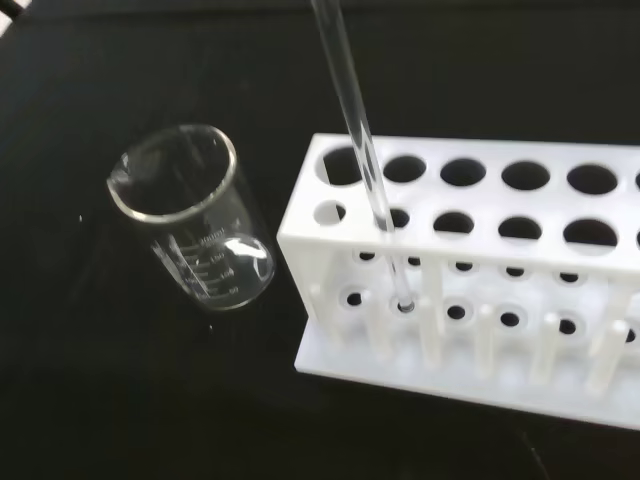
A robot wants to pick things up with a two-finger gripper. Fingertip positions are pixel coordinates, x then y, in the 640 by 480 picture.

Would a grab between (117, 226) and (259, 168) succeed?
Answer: Yes

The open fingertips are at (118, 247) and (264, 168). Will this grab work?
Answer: Yes

